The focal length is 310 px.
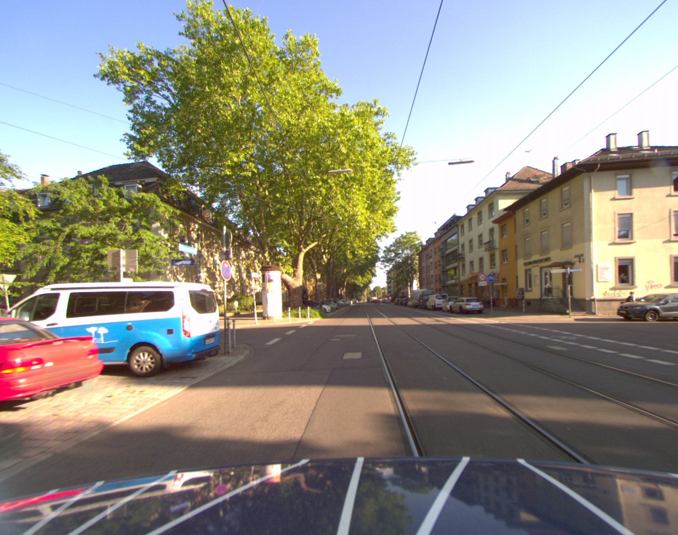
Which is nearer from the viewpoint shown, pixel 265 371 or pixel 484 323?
pixel 265 371

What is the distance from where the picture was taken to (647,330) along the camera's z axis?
12.3m

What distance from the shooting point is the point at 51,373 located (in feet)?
15.9

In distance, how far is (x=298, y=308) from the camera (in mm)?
27887

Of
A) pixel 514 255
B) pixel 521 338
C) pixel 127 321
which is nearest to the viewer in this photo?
pixel 127 321

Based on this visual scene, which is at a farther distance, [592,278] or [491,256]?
[491,256]

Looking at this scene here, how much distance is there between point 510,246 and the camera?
32.2 m

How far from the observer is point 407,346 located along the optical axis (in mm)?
10252

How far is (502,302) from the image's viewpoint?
33952 mm

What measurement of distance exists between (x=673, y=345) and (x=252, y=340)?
15.0m

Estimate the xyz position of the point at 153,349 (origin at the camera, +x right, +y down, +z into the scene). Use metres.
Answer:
(-3.89, 1.77, 6.73)

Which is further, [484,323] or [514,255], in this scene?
[514,255]

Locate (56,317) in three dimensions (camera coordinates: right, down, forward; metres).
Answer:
(-5.90, 1.09, 6.93)

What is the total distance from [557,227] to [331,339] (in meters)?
20.8

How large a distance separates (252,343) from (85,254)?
14.9m

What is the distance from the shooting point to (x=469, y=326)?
15852 mm

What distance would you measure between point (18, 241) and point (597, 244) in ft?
99.5

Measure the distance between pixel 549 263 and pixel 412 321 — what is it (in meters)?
12.9

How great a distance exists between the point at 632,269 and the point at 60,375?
91.6 feet

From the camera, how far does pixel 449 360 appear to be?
25.2 feet

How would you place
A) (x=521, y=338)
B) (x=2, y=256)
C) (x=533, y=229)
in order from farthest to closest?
(x=533, y=229)
(x=2, y=256)
(x=521, y=338)

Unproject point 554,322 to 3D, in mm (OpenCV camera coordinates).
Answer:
(12913, 3267, 17432)

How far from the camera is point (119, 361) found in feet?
22.2
